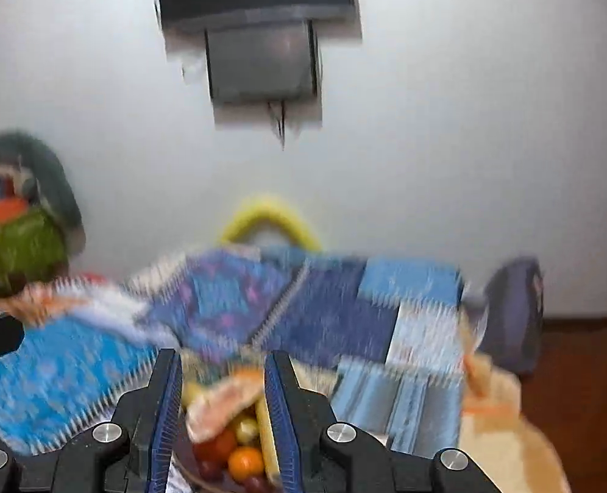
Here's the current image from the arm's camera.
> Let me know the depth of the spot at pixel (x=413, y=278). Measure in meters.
0.71 m
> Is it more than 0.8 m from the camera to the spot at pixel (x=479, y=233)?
Yes
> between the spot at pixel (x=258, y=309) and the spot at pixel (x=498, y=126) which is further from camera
The spot at pixel (x=498, y=126)
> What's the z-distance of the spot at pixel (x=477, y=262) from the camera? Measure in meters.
1.52 m
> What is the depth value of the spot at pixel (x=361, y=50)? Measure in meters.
1.27 m
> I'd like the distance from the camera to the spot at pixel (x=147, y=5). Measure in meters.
1.24 m
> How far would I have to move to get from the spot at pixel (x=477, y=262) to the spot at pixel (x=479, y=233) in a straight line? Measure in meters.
0.13 m
